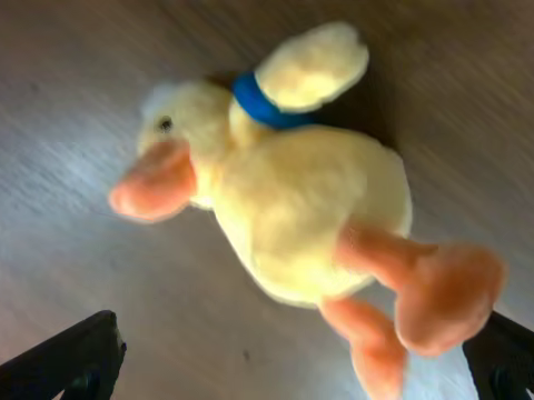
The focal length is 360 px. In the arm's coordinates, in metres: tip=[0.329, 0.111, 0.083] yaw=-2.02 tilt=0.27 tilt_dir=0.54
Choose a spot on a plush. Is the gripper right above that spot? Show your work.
Plush: at (299, 182)
Going straight down, the gripper lands at: (312, 279)
Error right in the picture ≈ -0.007 m
Error up in the picture ≈ 0.031 m
Picture right, in the arm's axes = (cos(yaw), sin(yaw)) = (cos(-2.02), sin(-2.02)) = (-0.434, -0.901)
Picture up, in the arm's axes = (-sin(yaw), cos(yaw)) = (0.901, -0.434)
Move = error right × picture right + error up × picture up = -0.007 × (-0.434, -0.901) + 0.031 × (0.901, -0.434) = (0.031, -0.007) m
New position = tip + move = (0.329, 0.111) + (0.031, -0.007) = (0.360, 0.104) m
Distance to move = √(0.031² + (-0.007)²) = 0.032 m
Lined up (within 0.02 m)? 0.032 ≥ 0.02, so no
